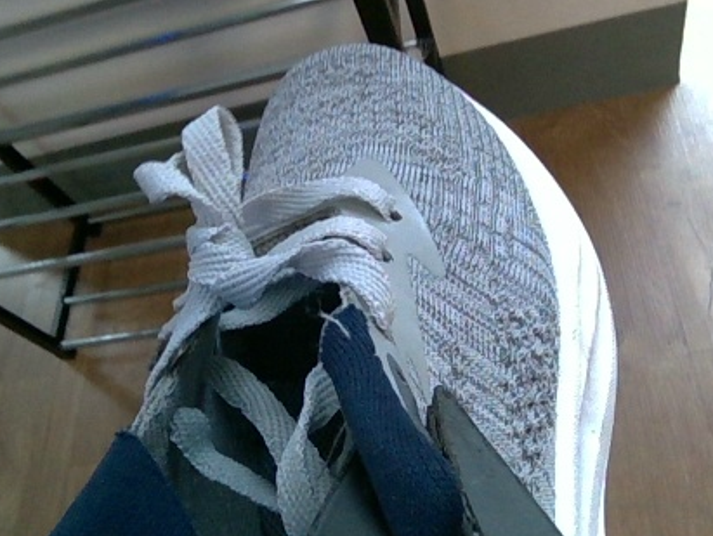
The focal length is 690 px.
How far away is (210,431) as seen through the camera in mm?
110

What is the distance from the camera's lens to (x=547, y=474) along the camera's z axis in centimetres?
11.8

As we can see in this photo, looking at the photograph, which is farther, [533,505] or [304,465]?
[304,465]

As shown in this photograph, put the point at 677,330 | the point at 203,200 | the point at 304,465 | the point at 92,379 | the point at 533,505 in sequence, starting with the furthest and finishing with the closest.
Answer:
the point at 92,379
the point at 677,330
the point at 203,200
the point at 304,465
the point at 533,505

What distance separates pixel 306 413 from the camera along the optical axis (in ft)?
0.325

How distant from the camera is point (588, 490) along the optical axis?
0.127 metres

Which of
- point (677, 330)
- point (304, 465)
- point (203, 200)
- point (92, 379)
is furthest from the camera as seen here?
point (92, 379)

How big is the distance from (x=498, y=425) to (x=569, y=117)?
644 mm

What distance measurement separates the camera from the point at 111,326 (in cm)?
80.2

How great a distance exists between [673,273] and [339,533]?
0.603m

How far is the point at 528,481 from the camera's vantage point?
115 millimetres

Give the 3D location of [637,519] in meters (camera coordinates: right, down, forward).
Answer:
(0.212, 0.190, 0.521)

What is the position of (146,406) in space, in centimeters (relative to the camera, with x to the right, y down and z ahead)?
(-3.3, 2.2, 10.8)

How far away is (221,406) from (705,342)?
1.812 feet

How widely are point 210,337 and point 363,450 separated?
0.146 feet

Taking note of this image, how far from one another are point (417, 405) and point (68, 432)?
84.6cm

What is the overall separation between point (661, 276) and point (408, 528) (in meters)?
0.596

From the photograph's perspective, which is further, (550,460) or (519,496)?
(550,460)

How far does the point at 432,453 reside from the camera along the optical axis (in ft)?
0.247

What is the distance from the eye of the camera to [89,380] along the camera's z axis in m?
0.878

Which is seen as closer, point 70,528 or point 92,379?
point 70,528

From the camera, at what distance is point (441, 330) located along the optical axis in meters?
0.124

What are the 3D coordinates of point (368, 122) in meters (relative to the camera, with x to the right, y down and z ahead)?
(0.003, -0.036, 0.168)
